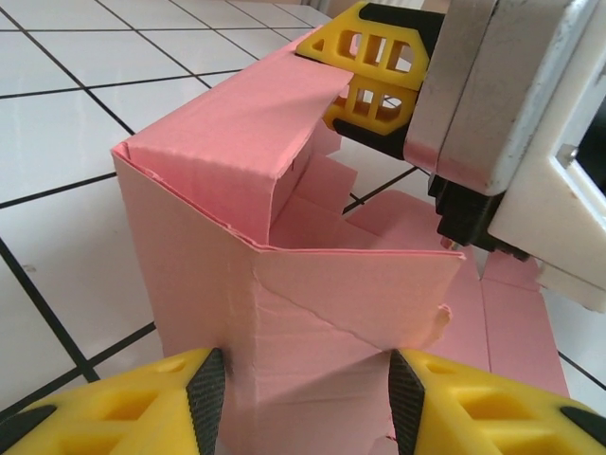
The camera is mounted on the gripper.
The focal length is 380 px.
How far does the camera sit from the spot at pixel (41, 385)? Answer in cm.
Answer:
13.5 cm.
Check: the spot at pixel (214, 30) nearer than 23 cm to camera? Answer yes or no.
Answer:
No.
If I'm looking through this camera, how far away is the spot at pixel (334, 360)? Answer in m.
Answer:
0.088 m.
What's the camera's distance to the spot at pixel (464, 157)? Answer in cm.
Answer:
8.2 cm.
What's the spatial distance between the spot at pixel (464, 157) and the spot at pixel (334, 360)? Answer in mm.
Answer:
55 mm.
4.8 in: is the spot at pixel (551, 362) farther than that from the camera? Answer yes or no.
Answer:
Yes.
